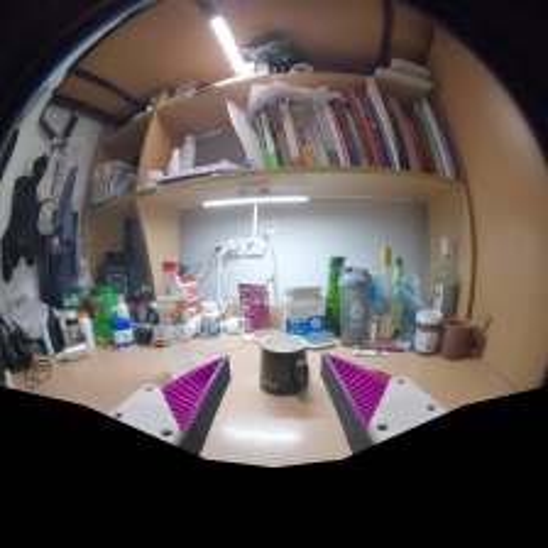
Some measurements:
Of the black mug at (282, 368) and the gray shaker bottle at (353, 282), the gray shaker bottle is taller.
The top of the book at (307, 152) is 68.3 centimetres above the table.
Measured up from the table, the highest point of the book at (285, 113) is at 70.8 centimetres.
